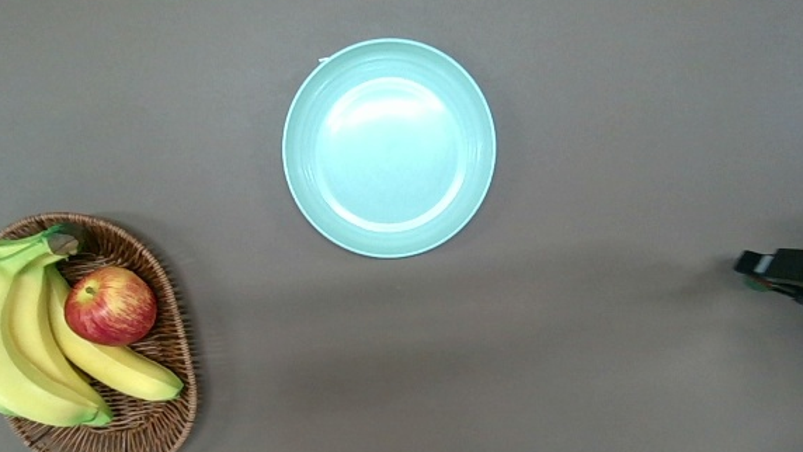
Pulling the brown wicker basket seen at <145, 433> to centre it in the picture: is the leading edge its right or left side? right
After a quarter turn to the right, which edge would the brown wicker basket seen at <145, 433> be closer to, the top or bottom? top
